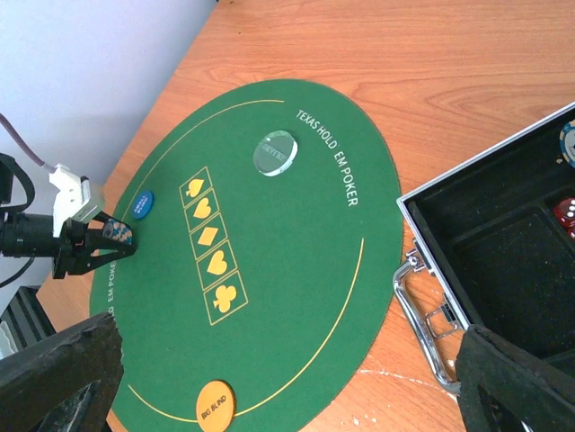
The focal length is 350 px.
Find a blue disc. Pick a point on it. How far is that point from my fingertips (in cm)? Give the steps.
Where the fingertips would meet: pixel (292, 334), depth ~ 9.6 cm
Blue disc: pixel (142, 204), depth ~ 55.3 cm
Forward = object depth - fingertip depth = 55.3 - 9.6 = 45.7 cm
Right of the fingertips ~ -23.0 cm
Down from the fingertips ~ -4.8 cm
Total distance = sqrt(forward**2 + right**2 + down**2) = sqrt(45.7**2 + (-23.0)**2 + (-4.8)**2) = 51.4 cm
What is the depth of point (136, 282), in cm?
49.9
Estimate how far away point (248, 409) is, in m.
0.338
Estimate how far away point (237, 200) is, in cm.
45.4
